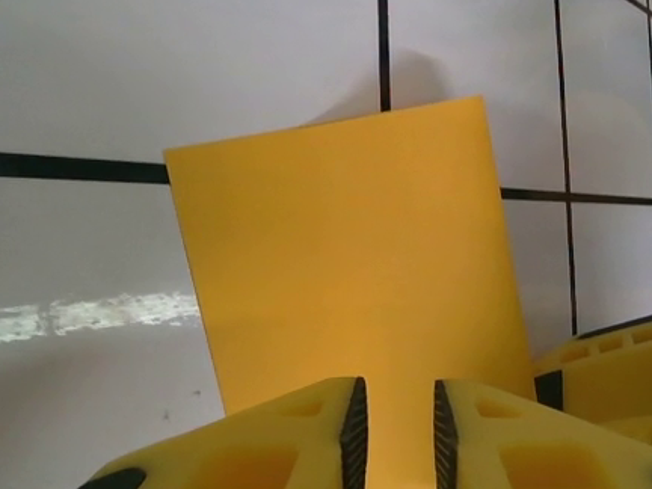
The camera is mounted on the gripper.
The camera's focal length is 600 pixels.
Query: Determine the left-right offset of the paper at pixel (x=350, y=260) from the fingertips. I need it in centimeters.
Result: left: 1.2 cm
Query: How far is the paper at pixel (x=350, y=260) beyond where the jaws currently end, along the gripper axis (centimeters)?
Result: 5.2 cm
